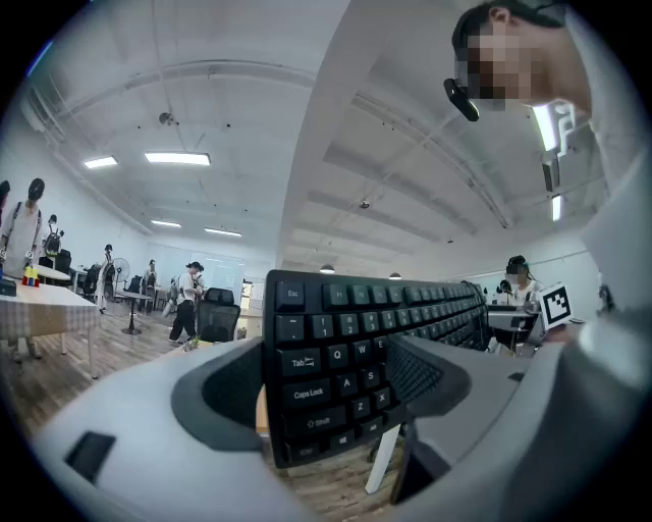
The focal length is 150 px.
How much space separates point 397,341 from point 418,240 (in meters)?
6.100

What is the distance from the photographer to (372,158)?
2.301 m

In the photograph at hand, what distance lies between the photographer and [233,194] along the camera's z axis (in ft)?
11.744

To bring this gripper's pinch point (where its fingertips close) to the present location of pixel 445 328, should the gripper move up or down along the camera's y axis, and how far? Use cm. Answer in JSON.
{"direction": "down", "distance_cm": 2.0}

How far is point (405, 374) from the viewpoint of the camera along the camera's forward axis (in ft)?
0.291

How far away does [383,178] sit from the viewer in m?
2.639

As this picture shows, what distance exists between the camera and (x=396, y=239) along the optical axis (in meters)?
5.220

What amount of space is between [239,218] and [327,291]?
225.19 inches

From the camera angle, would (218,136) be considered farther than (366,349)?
Yes

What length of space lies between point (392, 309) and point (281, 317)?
9.7 centimetres

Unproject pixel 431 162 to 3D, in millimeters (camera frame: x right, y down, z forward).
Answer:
(1838, -1726, 2066)

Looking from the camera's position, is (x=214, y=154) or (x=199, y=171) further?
(x=199, y=171)

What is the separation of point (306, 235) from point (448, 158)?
14.952ft

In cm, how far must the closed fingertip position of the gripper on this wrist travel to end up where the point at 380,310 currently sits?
4.5

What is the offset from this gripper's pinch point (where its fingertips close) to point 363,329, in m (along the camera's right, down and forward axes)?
(0.022, 0.000, 0.004)

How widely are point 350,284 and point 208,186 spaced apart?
15.589 ft

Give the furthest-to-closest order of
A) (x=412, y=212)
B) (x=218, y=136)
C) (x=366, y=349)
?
(x=412, y=212) > (x=218, y=136) > (x=366, y=349)

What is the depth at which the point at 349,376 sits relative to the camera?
9.8 cm

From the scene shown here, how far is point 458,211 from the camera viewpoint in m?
3.176

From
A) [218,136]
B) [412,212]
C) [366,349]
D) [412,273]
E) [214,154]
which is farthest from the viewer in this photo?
[412,273]

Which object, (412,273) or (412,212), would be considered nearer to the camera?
(412,212)

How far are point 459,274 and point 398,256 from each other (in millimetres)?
2676

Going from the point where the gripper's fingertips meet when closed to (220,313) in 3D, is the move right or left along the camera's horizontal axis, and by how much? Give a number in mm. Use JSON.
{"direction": "left", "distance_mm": 1203}

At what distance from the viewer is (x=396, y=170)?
8.091 feet

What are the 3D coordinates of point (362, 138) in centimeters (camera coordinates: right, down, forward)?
(56.3, -189.8, 193.6)

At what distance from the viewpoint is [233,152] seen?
2299 mm

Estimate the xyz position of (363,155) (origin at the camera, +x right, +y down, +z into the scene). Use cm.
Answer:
(64.5, -182.1, 226.8)
